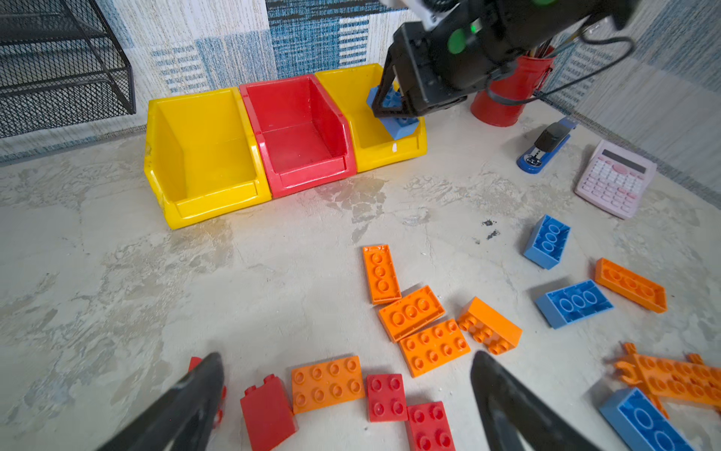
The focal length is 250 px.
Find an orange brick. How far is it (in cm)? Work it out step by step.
Location: (326, 384)
Edges: (292, 392), (361, 376)
Size in the image = sqrt((361 - 292)^2 + (392 - 376)^2) = 71 px
True size ≈ 6.2 cm
Distance from the camera = focal length * true size / size in the image = 250 * 6.2 / 71 = 21.8 cm
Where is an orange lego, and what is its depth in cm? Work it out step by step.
Location: (417, 311)
Edges: (384, 328), (437, 299)
Size in the image = sqrt((437 - 384)^2 + (328 - 299)^2) = 60 px
True size ≈ 6.7 cm
Distance from the camera = focal length * true size / size in the image = 250 * 6.7 / 60 = 27.9 cm
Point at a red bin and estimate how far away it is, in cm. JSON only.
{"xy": [516, 88], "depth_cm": 43.5}
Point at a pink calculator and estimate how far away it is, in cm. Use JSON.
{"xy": [617, 176], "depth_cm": 39.8}
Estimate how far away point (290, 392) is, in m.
0.230
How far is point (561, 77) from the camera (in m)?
0.567
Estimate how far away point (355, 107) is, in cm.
47.6
